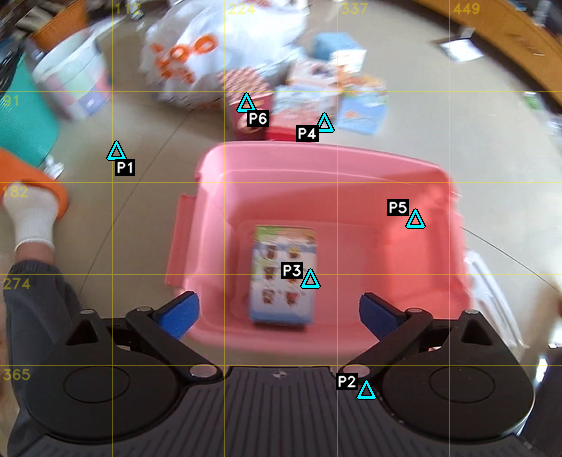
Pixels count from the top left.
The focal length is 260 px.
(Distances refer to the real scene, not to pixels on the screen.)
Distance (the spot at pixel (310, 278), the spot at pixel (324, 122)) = 12.2 inches
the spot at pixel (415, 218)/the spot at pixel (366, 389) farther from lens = the spot at pixel (415, 218)
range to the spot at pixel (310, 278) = 11.2 inches
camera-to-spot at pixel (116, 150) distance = 16.9 inches
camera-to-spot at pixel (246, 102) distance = 13.2 inches
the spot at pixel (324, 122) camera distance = 17.8 inches
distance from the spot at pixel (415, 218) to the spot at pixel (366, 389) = 11.7 inches
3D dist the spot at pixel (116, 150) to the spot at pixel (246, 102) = 11.6 inches
